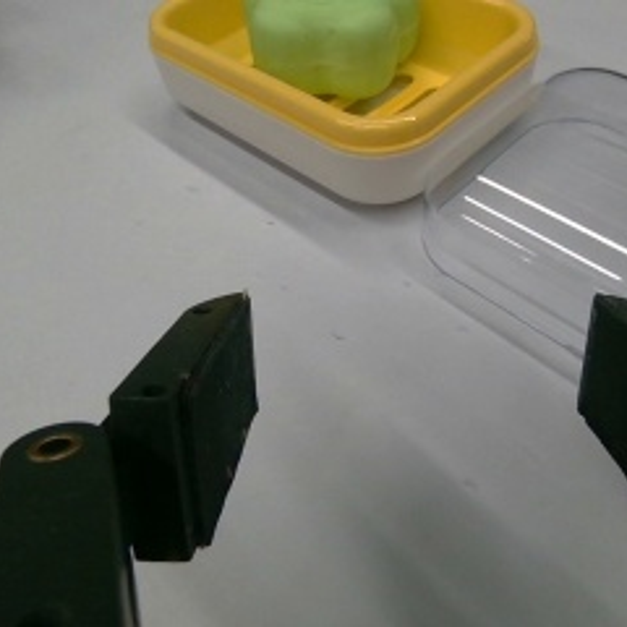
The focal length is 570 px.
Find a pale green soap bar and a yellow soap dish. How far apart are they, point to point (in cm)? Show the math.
Pale green soap bar: pixel (330, 45), depth ~ 19.1 cm
Yellow soap dish: pixel (364, 144), depth ~ 16.5 cm
Gap in the image plane ~ 4.3 cm
Depth gap = 19.1 - 16.5 = 2.6 cm
Total distance = sqrt(gap in the image plane**2 + depth gap**2) = sqrt(4.3**2 + 2.6**2) = 5.0 cm
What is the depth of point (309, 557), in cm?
12.8
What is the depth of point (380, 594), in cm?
12.2
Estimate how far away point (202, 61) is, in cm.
19.3
